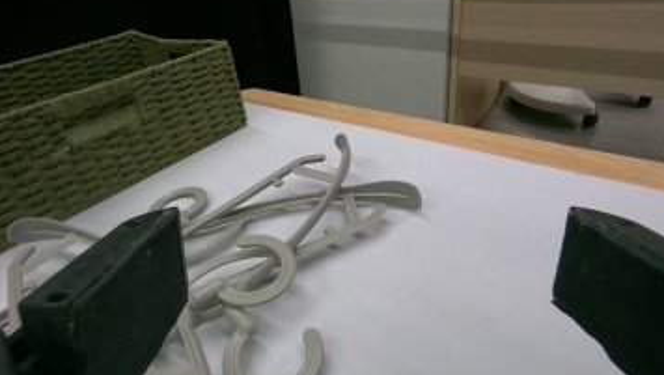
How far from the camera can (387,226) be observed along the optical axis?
36.8 cm

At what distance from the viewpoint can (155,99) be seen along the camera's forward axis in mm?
482

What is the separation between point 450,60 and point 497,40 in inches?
6.66

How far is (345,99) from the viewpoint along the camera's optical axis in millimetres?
1852

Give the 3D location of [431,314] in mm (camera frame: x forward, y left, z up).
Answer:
(281, -70, -89)

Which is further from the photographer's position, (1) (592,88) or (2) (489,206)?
(1) (592,88)

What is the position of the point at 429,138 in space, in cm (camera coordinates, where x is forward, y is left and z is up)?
(52.1, -12.6, 6.2)

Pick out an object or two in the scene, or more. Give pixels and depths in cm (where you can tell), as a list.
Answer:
- basket (58, 150): 41.6 cm
- hangers (256, 254)

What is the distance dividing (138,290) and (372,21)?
65.37 inches

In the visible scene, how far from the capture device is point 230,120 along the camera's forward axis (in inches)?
22.42

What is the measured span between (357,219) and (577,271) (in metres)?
0.278

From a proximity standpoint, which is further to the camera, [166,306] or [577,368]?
[577,368]

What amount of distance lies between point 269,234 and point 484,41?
1.300 metres

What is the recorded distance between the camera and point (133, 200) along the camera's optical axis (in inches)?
17.95

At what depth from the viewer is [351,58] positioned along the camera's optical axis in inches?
67.98

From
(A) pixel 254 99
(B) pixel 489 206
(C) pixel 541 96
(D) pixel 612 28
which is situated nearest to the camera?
(B) pixel 489 206

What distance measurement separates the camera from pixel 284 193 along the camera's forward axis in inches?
17.05

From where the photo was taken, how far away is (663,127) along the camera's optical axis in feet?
5.243
